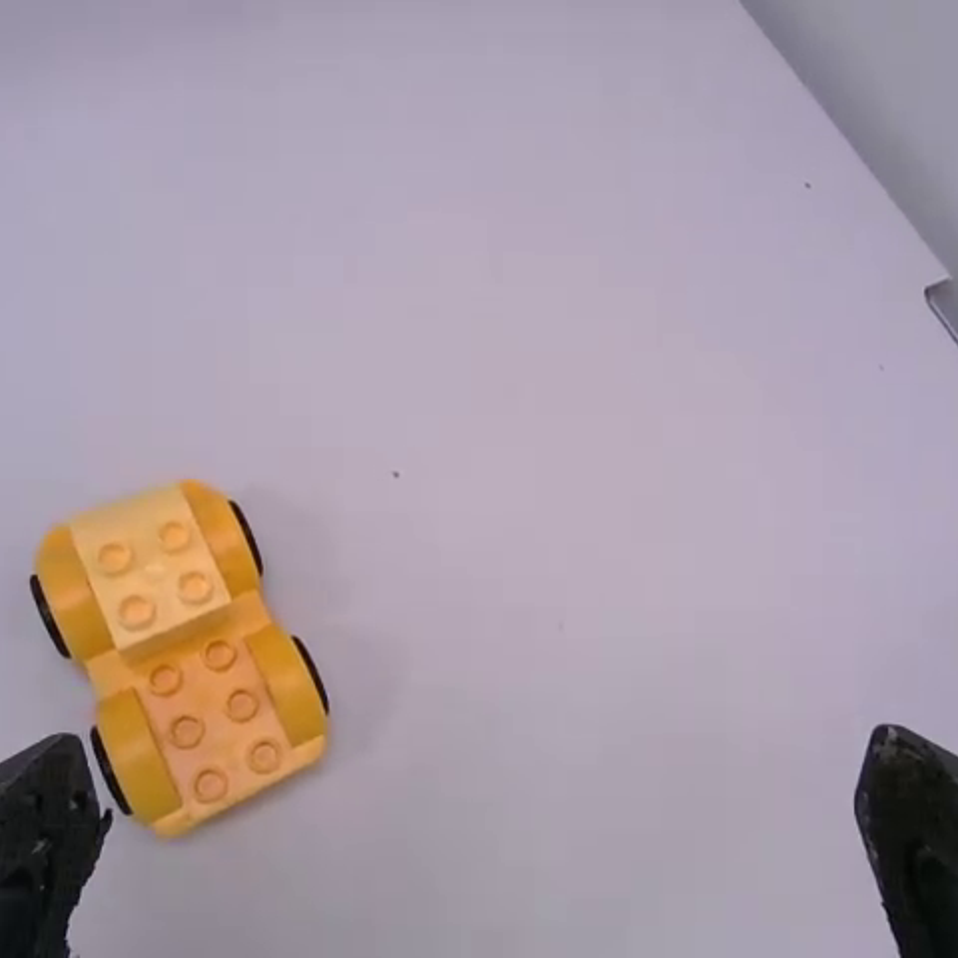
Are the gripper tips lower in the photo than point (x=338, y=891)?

No.

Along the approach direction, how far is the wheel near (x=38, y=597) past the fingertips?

About 11.0 centimetres, forward only.

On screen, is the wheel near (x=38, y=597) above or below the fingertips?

The wheel near (x=38, y=597) appears above the fingertips in the image.

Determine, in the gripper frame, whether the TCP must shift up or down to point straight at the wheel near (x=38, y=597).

Move the gripper down.

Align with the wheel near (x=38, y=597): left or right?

Should be left.

